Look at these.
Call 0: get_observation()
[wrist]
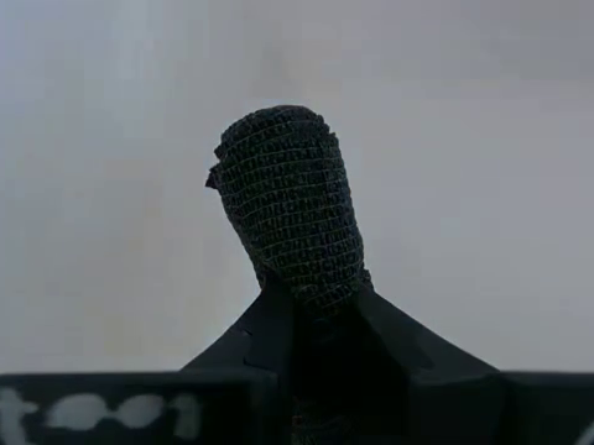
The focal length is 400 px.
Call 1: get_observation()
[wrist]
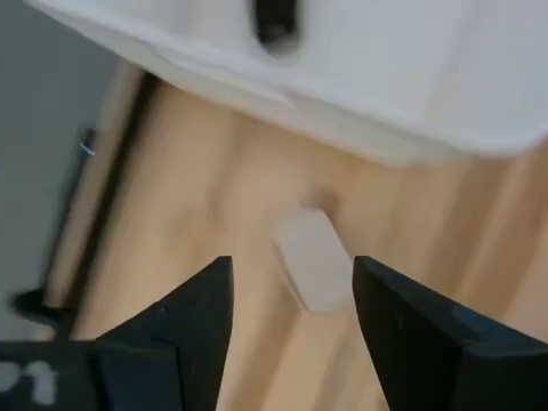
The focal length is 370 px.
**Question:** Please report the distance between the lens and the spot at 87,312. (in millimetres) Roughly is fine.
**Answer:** 407 millimetres

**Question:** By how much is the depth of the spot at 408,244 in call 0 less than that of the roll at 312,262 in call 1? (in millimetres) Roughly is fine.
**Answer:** 83 millimetres

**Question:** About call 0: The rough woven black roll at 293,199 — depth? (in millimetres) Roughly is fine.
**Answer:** 97 millimetres

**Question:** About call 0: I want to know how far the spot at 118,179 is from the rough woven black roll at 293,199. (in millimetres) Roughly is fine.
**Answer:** 292 millimetres

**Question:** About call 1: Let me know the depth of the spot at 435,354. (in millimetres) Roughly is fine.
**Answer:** 66 millimetres

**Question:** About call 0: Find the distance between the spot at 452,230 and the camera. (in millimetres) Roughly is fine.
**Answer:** 287 millimetres

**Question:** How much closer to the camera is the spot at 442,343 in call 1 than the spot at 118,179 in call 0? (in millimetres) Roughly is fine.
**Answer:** 280 millimetres

